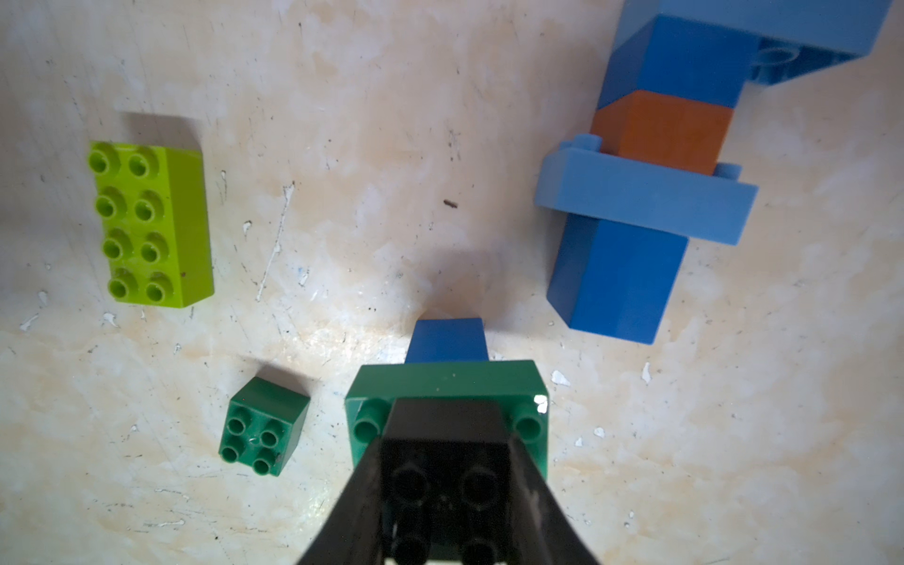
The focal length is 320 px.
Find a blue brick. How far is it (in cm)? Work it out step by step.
Position in the image: (619, 262)
Endpoints: (601, 334), (627, 225)
Apparent span = √((627 - 601)² + (334 - 225)²) = 112 px
Physical span ≈ 3.8 cm
Depth = focal length · physical span / apparent span = 320 · 3.8 / 112 = 10.9 cm
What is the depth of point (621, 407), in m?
0.158
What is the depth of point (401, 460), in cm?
7.7
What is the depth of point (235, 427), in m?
0.150
